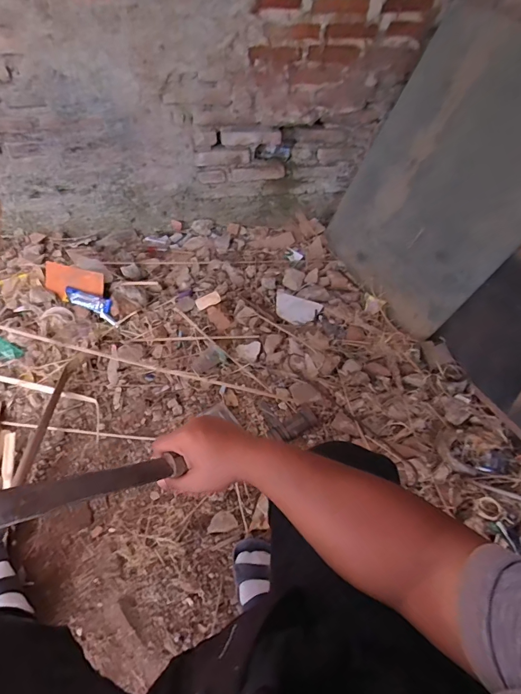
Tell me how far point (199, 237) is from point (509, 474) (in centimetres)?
126.0

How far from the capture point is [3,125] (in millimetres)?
1235

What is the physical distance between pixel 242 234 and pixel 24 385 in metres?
0.97

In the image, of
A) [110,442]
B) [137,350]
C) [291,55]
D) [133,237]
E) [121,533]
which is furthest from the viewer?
[133,237]

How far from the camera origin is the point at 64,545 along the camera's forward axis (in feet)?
2.56

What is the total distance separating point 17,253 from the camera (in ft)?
4.41

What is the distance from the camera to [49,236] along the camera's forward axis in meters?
1.44

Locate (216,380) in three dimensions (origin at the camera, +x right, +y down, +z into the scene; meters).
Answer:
(-0.121, 0.092, 1.065)

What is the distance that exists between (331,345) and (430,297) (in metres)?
0.36

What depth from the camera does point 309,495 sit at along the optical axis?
1.342ft

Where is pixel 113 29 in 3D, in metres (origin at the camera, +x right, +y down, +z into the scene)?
(-0.426, -0.921, 1.126)

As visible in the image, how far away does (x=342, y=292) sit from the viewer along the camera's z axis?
1398 mm

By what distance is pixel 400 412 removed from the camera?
1.02 m

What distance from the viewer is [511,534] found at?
0.80 meters

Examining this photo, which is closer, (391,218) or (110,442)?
(110,442)

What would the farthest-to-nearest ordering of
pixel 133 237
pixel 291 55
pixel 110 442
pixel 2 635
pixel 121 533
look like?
1. pixel 133 237
2. pixel 291 55
3. pixel 110 442
4. pixel 121 533
5. pixel 2 635

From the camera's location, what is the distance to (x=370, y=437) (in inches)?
37.75

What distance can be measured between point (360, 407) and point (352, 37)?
1.25 meters

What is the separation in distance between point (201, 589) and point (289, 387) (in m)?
0.53

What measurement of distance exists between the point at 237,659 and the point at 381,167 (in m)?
1.52

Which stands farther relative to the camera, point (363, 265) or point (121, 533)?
point (363, 265)

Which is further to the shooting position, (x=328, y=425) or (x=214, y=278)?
(x=214, y=278)

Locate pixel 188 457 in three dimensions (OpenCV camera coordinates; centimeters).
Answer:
(-8.5, 13.0, 45.8)
